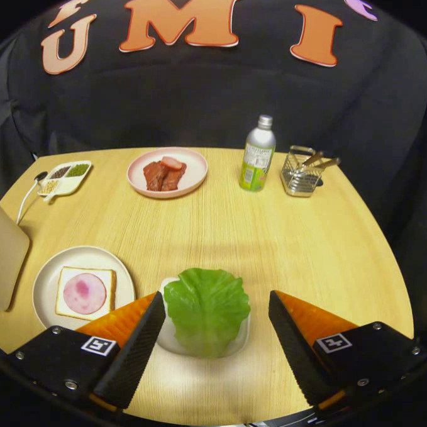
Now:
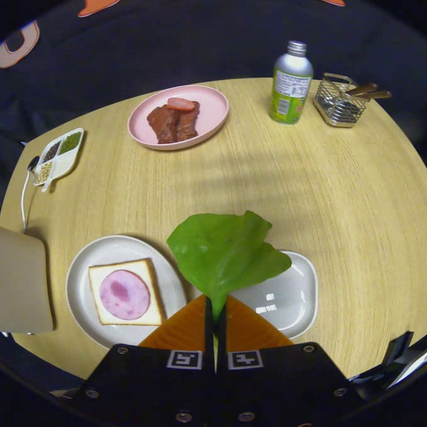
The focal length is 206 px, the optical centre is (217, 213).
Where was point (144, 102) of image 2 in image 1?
[144, 154]
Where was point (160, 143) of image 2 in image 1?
[147, 190]
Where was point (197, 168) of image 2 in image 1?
[171, 215]
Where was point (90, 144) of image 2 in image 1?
[93, 177]
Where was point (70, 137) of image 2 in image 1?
[78, 166]
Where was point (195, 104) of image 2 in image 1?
[182, 165]
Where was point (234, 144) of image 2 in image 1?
[204, 202]
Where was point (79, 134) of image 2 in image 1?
[86, 166]
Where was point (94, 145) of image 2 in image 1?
[96, 179]
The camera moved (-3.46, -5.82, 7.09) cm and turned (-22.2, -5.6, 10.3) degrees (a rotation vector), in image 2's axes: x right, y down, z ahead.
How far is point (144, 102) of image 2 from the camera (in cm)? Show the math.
In image 1: (144, 154)
Lens distortion: too large to triangulate
Estimated depth: about 39.0 cm
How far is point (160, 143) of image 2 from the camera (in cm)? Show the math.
In image 1: (147, 190)
Lens distortion: too large to triangulate
Estimated depth: about 33.9 cm
